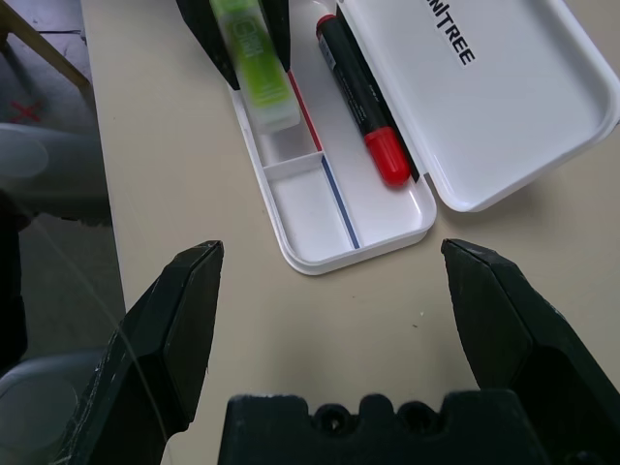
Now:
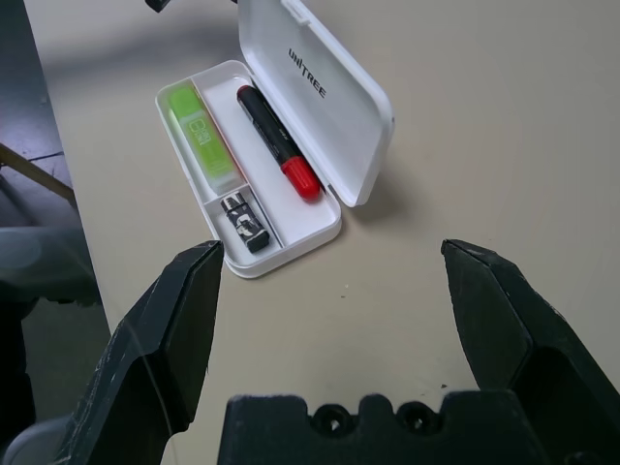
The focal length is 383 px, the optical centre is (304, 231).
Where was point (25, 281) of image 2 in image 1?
[28, 193]
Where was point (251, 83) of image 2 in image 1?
[337, 13]
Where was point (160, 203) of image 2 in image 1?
[205, 151]
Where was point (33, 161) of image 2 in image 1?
[43, 34]
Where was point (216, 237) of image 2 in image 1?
[273, 215]
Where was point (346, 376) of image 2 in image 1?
hidden
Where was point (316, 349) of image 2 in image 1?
[376, 382]
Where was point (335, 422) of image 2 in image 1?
on the gripper
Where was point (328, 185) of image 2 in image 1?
[425, 174]
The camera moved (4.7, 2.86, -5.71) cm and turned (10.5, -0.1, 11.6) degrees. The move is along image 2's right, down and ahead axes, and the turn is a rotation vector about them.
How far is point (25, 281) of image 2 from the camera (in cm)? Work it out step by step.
In image 1: (28, 193)
Lens distortion: small
Without the rotation = (28, 193) rotated by (-10.5, 0.1, -11.6) degrees = (31, 320)
Disparity in y = 320 - 281 = 39 px
Pixels from centre = 320 - 231 = 89 px
Depth = (focal length * move down - pixels from centre * move ahead) / disparity = (383 * 2.86 - 89 * (-5.71)) / 39 = (1095.38 - (-508.19)) / 39 = 1603.57 / 39 = 41.1 cm
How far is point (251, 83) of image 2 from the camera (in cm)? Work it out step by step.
In image 1: (337, 13)
Lens distortion: small
Without the rotation = (337, 13) rotated by (-10.5, 0.1, -11.6) degrees = (301, 96)
Disparity in x = 301 - 251 = 50 px
Pixels from centre = 301 - 304 = -3 px
Depth = (focal length * move right - pixels from centre * move ahead) / disparity = (383 * 4.7 - (-3) * (-5.71)) / 50 = (1800.1 - 17.13) / 50 = 1782.97 / 50 = 35.7 cm
